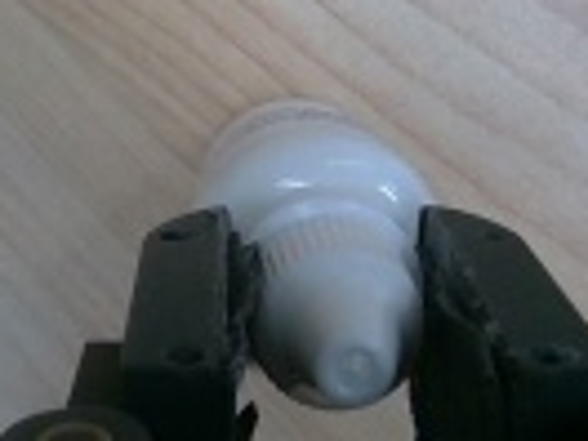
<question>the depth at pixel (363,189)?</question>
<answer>4.5 in</answer>
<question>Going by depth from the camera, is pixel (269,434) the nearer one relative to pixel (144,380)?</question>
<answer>No</answer>
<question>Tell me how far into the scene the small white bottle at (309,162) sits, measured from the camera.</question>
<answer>4.6 in</answer>
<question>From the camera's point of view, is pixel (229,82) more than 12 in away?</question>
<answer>No</answer>
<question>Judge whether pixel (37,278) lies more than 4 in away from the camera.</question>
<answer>Yes</answer>
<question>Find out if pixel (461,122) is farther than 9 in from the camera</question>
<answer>No</answer>
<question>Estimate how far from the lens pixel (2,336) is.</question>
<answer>6.3 in</answer>
